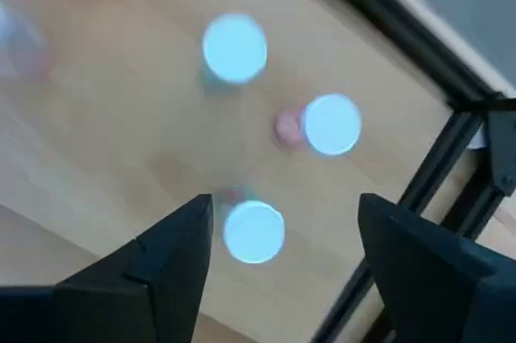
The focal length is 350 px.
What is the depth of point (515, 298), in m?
0.053
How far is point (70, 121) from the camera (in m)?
0.178
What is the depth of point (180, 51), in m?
0.187
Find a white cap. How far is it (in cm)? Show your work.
Position in the image: (255, 223)
Edge pixels: (254, 201), (254, 263)
Size in the image = 263 − 201 = 62 px
Real size ≈ 2.5 cm
Depth = focal length × real size ÷ size in the image = 350 × 2.5 ÷ 62 = 14.1 cm
